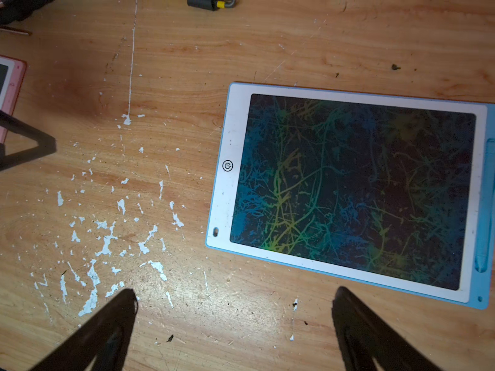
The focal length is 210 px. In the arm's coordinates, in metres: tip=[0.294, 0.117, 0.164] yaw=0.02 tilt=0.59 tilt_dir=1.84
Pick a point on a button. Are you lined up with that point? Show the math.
Button: pixel (227, 165)
Going straight down, the gripper lands at: (258, 244)
Gap right in the picture ≈ -0.036 m
Gap up in the picture ≈ 0.086 m
Picture right, in the arm's axes = (cos(yaw), sin(yaw)) = (cos(0.02), sin(0.02)) = (1.000, 0.020)
Picture up, in the arm's axes = (-sin(yaw), cos(yaw)) = (-0.020, 1.000)
Move = gap right * picture right + gap up * picture up = -0.036 * (1.000, 0.020) + 0.086 * (-0.020, 1.000) = (-0.038, 0.085) m
Goal = tip + move = (0.294, 0.117) + (-0.038, 0.085) = (0.256, 0.202) m
Length of the move = sqrt((-0.038)^2 + 0.085^2) = 0.093 m
Lined up (within 0.02 m)? 0.093 >= 0.02, so no
